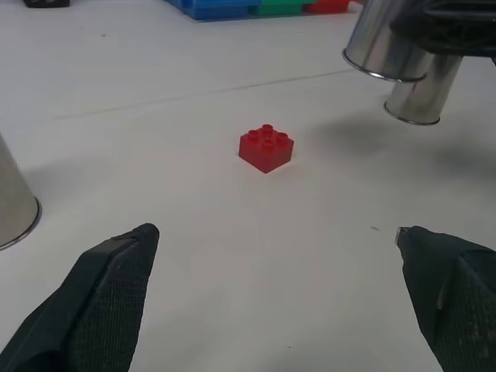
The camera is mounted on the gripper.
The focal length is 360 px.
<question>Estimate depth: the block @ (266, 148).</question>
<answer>About 26.7 centimeters</answer>
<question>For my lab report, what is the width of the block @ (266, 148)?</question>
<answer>About 4.0 centimeters</answer>
